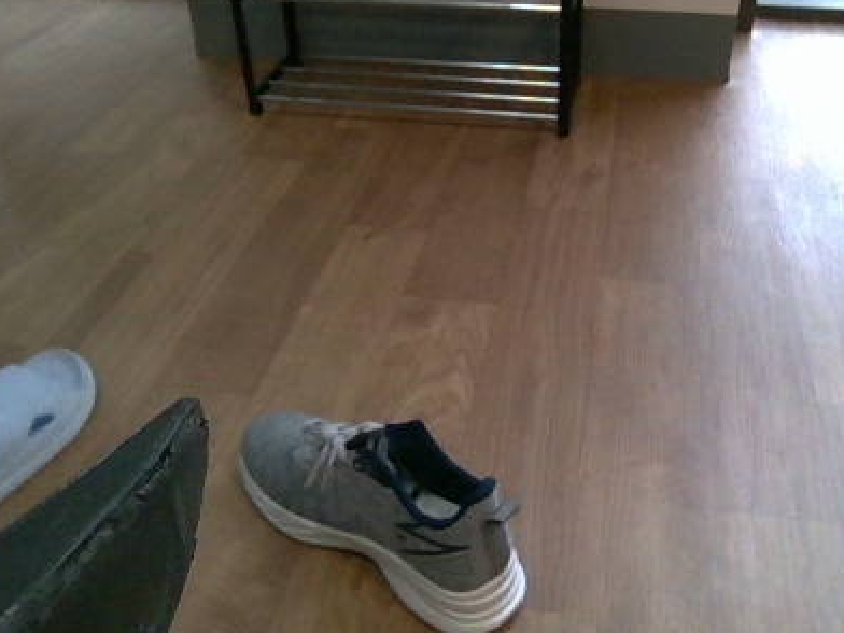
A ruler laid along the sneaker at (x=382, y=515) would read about 258 millimeters.
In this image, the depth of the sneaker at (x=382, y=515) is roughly 605 millimeters.
